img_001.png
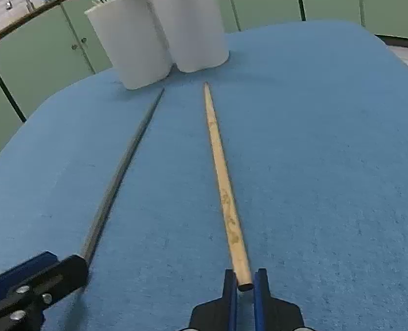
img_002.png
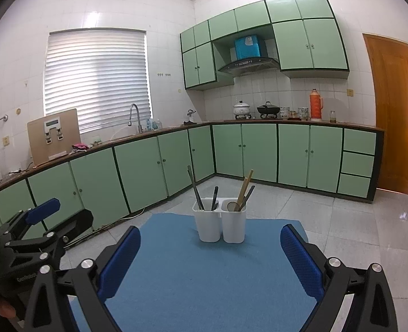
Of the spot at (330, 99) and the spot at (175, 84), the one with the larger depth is the spot at (175, 84).
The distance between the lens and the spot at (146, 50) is 199.9 cm.
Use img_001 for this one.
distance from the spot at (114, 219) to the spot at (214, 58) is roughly 23.3 cm
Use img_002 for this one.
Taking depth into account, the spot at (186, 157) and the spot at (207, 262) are 172.0 cm apart.
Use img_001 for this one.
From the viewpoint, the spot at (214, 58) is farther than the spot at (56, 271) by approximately 20.2 cm.
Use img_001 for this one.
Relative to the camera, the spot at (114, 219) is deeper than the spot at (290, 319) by 11.6 cm.
